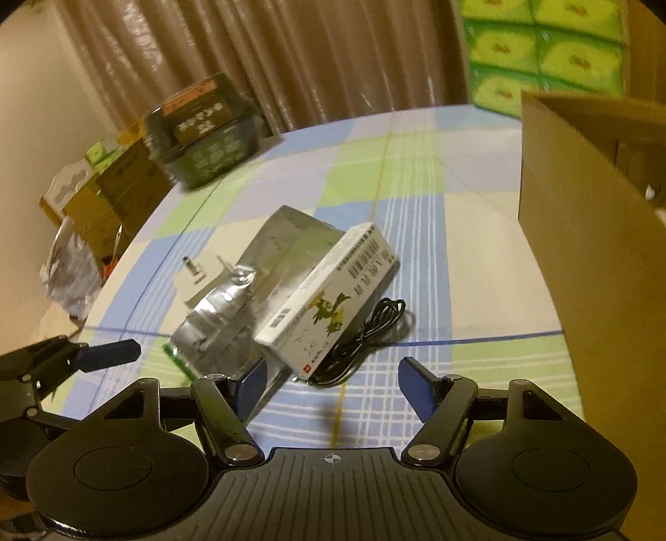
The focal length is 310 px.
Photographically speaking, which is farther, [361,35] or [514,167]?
[361,35]

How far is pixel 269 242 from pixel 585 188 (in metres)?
0.217

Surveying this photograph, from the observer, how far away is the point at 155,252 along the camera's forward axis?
0.417 metres

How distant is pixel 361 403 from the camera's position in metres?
0.199

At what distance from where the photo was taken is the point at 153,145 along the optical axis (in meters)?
0.428

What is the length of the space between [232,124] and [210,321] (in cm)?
40.1

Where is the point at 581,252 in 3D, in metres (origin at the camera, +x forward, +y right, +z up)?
(0.137, 0.144, 0.021)

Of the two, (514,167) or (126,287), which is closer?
(514,167)

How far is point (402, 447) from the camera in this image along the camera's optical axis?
171 millimetres

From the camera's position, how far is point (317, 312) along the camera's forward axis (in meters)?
0.209

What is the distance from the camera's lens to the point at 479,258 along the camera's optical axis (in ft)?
0.797

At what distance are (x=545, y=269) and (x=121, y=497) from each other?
0.268 meters

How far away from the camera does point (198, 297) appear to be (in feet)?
0.925

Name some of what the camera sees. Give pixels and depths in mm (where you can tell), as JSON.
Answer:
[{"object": "adapter", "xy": [196, 279], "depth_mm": 287}, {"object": "cable", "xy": [366, 329]}, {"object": "pouch", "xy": [233, 308], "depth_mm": 211}, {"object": "box wall", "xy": [583, 250], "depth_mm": 135}]

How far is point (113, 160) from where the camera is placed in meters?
1.016

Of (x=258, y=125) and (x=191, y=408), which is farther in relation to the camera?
(x=258, y=125)

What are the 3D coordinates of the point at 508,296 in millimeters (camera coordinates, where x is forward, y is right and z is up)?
(212, 136, -6)

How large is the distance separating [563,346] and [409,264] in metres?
0.144
